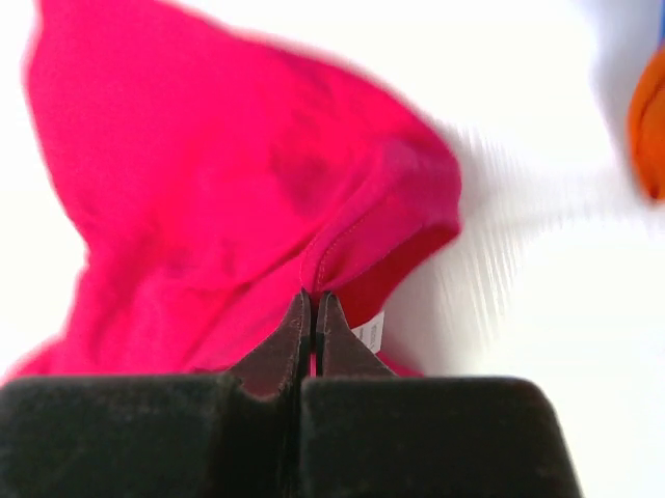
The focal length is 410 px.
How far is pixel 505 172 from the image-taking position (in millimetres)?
197

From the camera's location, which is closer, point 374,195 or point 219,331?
point 374,195

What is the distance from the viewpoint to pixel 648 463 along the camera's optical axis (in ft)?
0.680

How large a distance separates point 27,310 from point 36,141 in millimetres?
177

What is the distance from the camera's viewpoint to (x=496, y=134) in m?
0.194

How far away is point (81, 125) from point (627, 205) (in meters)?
0.318

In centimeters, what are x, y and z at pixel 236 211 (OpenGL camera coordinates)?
(-5.7, 2.3, -23.3)

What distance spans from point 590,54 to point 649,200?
0.226ft

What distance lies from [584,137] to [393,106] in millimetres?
88

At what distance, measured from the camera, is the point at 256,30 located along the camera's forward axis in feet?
0.736

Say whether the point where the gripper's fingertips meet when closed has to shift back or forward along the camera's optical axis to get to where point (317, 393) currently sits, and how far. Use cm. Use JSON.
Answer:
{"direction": "back", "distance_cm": 11.5}

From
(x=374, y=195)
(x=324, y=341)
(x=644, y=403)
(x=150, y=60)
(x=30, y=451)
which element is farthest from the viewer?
(x=150, y=60)

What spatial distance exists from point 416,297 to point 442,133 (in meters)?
0.089

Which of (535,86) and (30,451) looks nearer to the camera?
(30,451)

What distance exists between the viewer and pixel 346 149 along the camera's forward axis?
210 mm

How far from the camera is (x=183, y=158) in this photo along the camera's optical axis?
0.245m

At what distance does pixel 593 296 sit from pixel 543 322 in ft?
0.086

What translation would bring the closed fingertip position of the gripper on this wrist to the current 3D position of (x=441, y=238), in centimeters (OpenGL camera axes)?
(5.9, 2.6, -5.5)

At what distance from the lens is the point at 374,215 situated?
6.96 inches

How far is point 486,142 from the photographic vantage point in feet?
0.644

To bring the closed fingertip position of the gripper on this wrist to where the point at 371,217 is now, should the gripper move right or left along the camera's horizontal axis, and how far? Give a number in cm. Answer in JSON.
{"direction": "right", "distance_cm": 2.2}

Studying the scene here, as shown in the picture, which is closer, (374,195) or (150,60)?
(374,195)

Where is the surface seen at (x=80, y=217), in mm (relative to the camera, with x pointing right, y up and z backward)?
(-169, 22, -267)

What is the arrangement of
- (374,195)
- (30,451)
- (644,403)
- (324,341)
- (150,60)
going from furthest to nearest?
(150,60), (644,403), (374,195), (324,341), (30,451)

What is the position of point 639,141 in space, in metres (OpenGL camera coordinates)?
(0.123, 0.044, -0.163)

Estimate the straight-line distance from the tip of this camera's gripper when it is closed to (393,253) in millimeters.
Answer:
62

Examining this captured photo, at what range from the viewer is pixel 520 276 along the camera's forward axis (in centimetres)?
20.7
